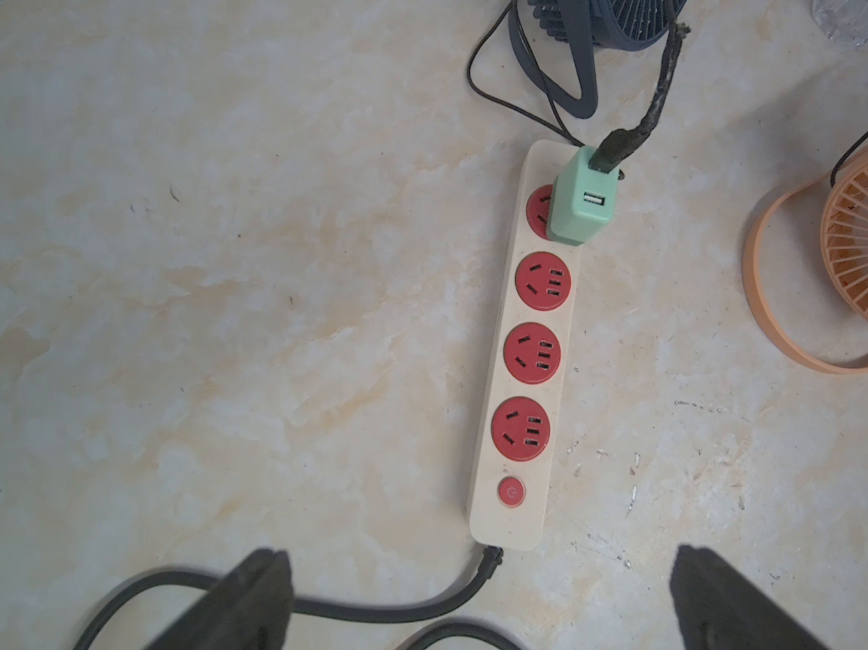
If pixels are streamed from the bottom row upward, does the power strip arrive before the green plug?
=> Yes
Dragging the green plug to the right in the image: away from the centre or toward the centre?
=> Away from the centre
